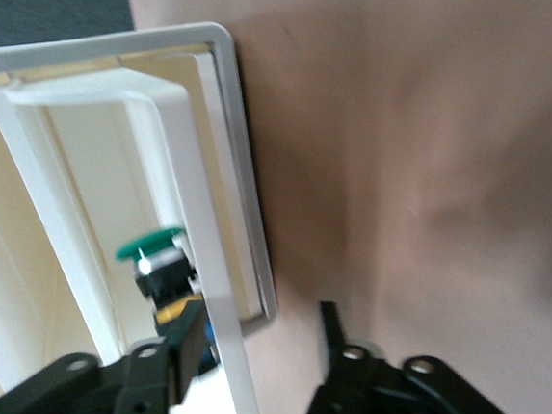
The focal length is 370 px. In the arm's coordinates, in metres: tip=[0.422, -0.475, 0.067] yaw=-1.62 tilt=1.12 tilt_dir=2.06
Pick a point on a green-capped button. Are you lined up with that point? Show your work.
Green-capped button: pixel (157, 241)
Where the gripper would land if it went straight down: (387, 272)
Error right in the picture ~ -0.077 m
Error up in the picture ~ 0.008 m
Picture right, in the arm's axes = (cos(yaw), sin(yaw)) = (cos(-1.62), sin(-1.62)) = (-0.049, -0.999)
Picture up, in the arm's axes = (-sin(yaw), cos(yaw)) = (0.999, -0.049)
Move = error right * picture right + error up * picture up = -0.077 * (-0.049, -0.999) + 0.008 * (0.999, -0.049) = (0.012, 0.077) m
Goal = tip + move = (0.422, -0.475) + (0.012, 0.077) = (0.434, -0.398) m
Distance to move = sqrt(0.012**2 + 0.077**2) = 0.078 m
Lined up (within 0.02 m)? 0.078 >= 0.02, so no
